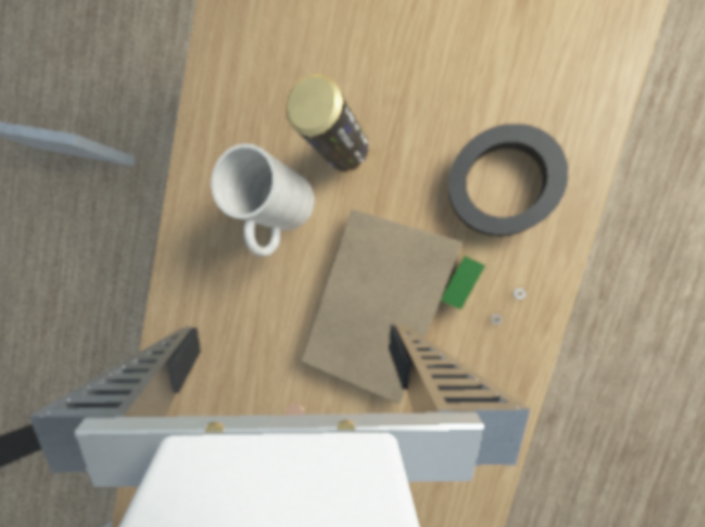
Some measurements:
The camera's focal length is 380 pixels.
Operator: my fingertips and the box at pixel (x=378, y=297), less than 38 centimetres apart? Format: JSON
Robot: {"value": true}
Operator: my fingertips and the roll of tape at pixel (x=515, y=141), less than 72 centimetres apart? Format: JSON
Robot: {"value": true}
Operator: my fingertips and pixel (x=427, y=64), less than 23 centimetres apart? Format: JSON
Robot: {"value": false}
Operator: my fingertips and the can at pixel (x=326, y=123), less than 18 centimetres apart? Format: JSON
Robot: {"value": false}
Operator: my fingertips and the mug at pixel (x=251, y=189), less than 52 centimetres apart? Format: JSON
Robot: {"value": true}
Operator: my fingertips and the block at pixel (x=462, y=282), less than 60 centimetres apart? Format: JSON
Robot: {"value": true}
